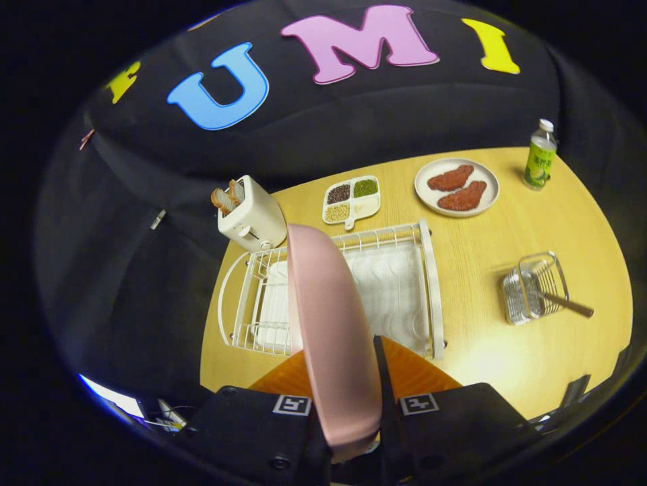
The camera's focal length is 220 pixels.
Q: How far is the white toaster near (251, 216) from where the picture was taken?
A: 48.9 cm
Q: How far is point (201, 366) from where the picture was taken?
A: 49.4 cm
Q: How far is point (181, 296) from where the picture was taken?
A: 80.3 cm
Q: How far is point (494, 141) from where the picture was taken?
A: 47.9 cm
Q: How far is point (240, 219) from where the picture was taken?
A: 48.1 cm
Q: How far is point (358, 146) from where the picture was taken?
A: 60.9 cm
